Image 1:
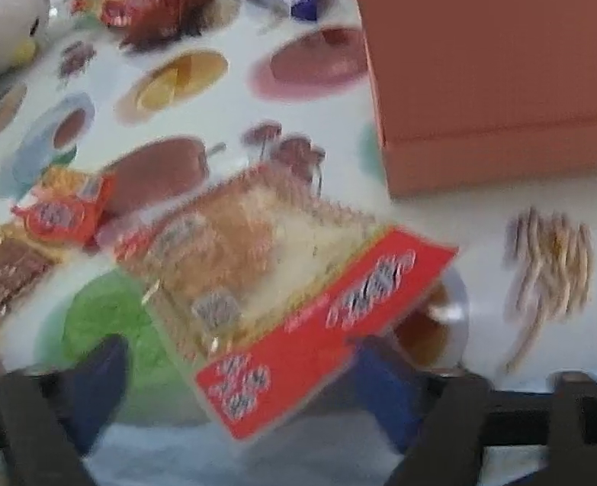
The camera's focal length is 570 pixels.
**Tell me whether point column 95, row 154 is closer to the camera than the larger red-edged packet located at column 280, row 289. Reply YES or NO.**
NO.

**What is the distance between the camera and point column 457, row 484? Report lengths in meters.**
0.064 m.

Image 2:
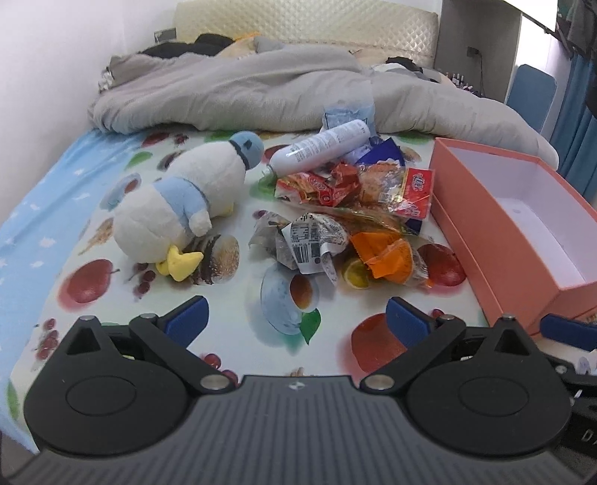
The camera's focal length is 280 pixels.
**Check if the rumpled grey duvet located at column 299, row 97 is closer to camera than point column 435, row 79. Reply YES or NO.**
YES.

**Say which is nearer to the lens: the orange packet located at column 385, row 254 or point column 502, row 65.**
The orange packet located at column 385, row 254.

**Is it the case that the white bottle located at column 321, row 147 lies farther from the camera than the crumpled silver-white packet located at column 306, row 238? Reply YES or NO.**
YES.

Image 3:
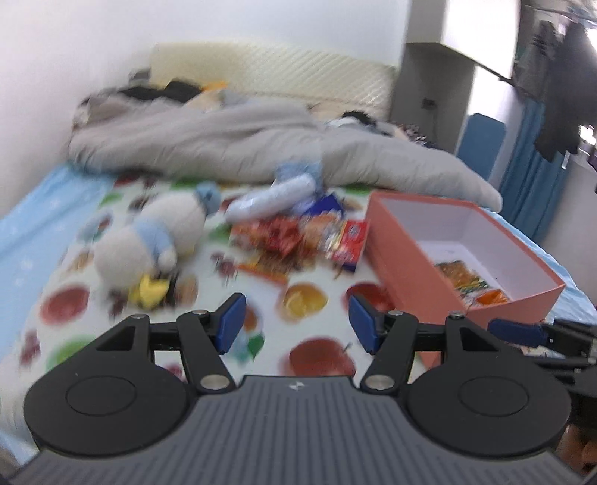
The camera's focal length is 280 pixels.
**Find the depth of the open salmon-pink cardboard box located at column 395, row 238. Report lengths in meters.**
0.446 m.

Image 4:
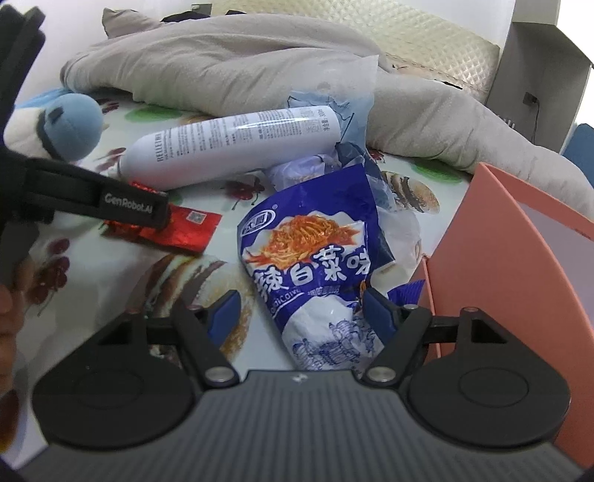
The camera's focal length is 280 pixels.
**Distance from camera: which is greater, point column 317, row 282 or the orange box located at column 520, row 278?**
Point column 317, row 282.

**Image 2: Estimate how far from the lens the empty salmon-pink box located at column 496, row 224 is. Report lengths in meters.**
0.277 m.

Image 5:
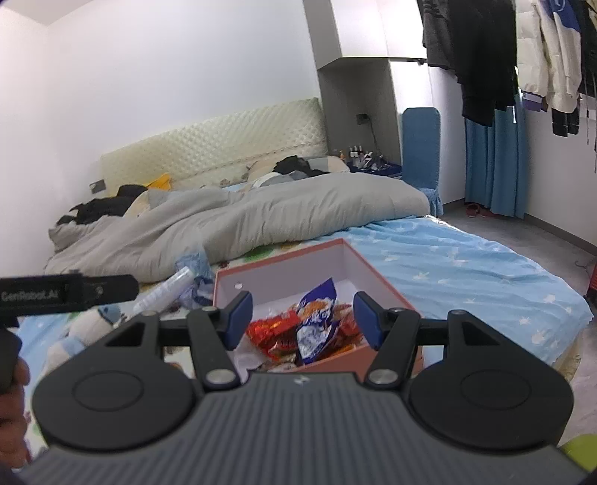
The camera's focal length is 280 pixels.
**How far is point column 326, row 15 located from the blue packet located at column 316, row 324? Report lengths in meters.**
1.909 m.

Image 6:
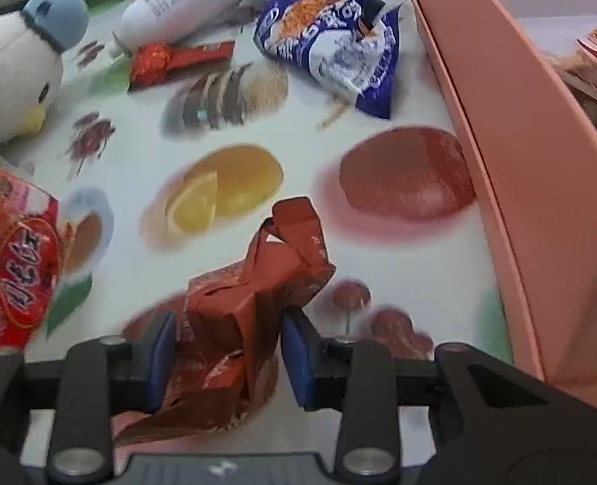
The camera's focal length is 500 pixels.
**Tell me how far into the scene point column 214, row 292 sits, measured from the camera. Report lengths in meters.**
0.135 m.

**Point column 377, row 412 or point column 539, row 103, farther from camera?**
Point column 539, row 103.

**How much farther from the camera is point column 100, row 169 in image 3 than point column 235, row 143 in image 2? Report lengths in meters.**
0.293 m.

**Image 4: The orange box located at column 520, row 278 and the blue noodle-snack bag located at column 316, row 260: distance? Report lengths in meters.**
0.120 m.

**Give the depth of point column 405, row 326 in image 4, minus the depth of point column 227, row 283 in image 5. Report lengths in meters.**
-0.531 m.

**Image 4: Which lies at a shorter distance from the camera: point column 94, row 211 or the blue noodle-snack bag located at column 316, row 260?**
Point column 94, row 211.

